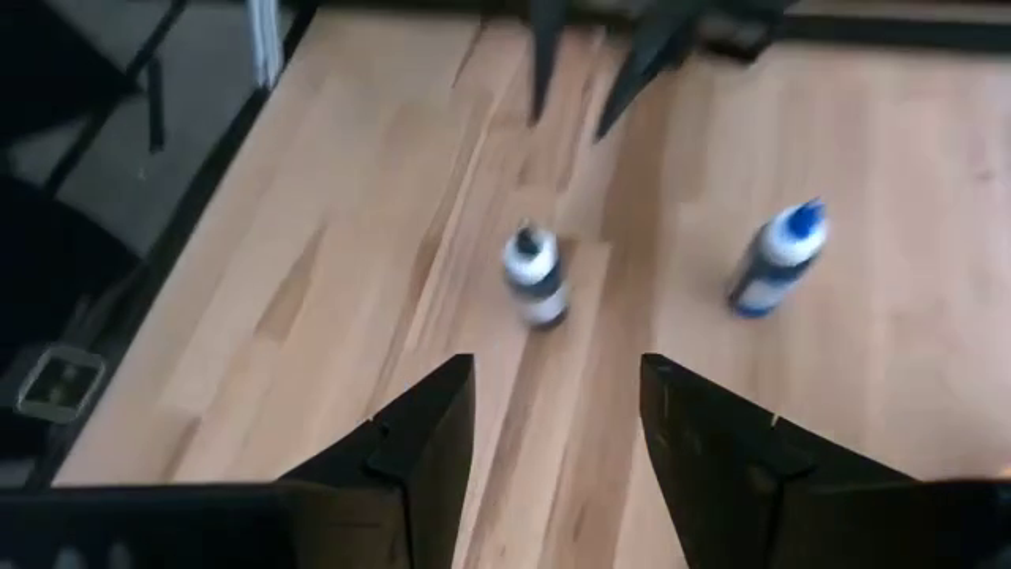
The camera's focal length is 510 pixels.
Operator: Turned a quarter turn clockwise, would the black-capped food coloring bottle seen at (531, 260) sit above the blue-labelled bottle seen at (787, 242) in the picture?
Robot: yes
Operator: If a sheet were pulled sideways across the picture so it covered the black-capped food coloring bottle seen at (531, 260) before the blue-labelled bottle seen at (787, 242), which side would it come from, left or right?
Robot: left
